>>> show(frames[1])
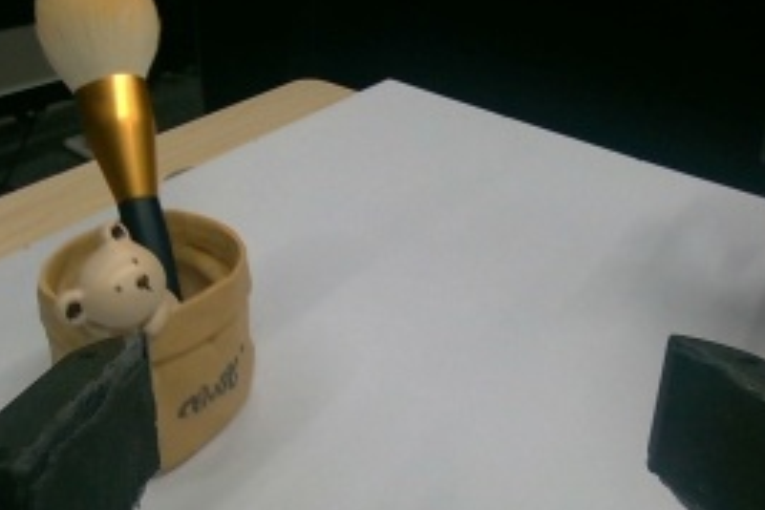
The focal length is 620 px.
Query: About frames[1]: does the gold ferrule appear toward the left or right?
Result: left
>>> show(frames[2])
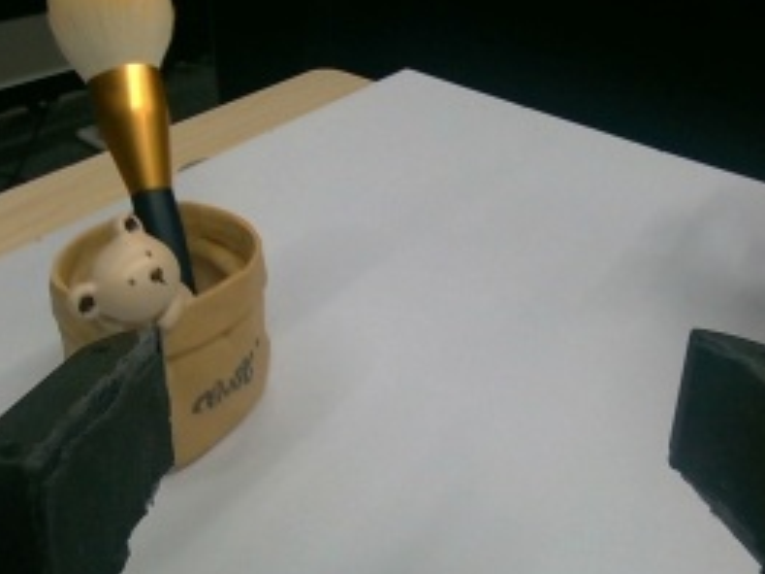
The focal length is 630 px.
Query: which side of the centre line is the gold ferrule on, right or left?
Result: left
